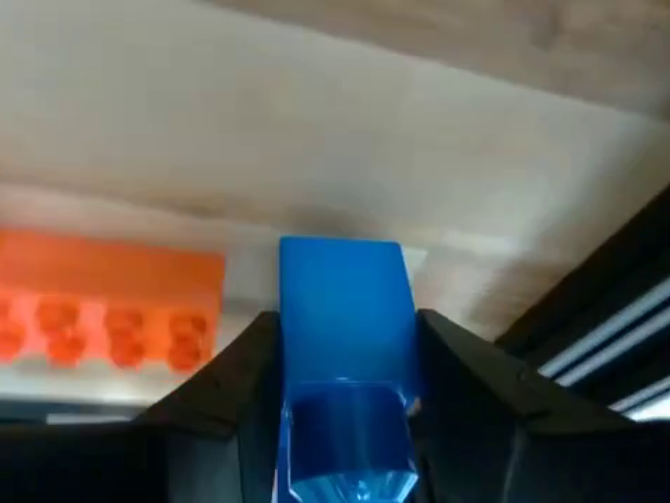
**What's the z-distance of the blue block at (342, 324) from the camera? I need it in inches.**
3.8

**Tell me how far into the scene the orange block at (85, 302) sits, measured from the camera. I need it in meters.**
0.103

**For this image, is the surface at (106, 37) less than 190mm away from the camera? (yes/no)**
yes

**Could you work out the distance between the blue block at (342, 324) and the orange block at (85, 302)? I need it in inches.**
2.4

